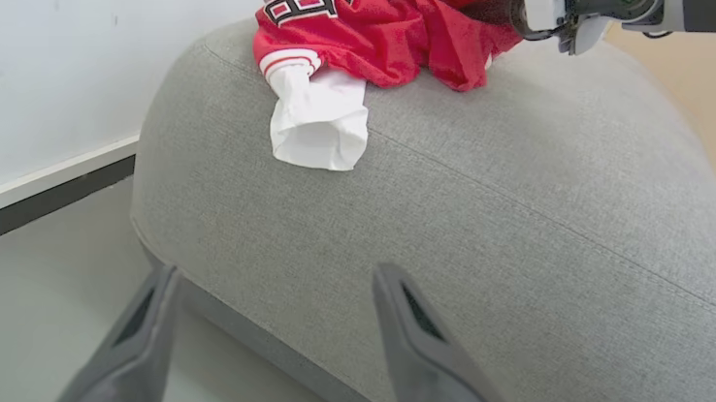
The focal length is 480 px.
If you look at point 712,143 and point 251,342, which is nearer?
point 251,342

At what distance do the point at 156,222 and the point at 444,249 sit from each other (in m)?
0.277

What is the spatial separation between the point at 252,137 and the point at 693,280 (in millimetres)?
332

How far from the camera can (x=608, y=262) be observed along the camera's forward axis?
354 mm

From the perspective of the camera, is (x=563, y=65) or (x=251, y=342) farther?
(x=563, y=65)

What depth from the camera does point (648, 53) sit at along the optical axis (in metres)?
1.563

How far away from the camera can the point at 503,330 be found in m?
0.362

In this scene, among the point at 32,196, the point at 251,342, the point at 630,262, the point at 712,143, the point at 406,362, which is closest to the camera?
the point at 406,362

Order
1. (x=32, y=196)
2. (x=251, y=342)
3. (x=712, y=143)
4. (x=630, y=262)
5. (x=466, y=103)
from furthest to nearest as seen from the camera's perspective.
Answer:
(x=712, y=143) → (x=32, y=196) → (x=251, y=342) → (x=466, y=103) → (x=630, y=262)

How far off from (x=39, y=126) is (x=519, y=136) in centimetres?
53.4

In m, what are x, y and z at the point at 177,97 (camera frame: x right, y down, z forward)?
(-0.162, -0.095, 0.416)

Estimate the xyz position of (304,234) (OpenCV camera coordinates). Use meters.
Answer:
(-0.044, 0.028, 0.390)

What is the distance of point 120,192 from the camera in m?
0.694

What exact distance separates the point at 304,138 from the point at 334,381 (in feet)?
0.770

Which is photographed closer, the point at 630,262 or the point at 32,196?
the point at 630,262

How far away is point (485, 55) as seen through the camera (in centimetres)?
43.3

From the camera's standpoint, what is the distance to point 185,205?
1.401 feet

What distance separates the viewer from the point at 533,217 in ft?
1.186

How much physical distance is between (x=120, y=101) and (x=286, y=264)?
42.7cm

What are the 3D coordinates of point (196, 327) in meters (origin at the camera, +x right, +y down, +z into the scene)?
(-0.194, 0.155, 0.546)

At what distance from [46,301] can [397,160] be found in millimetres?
433

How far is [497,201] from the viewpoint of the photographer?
0.364m

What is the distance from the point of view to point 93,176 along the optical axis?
2.145 feet
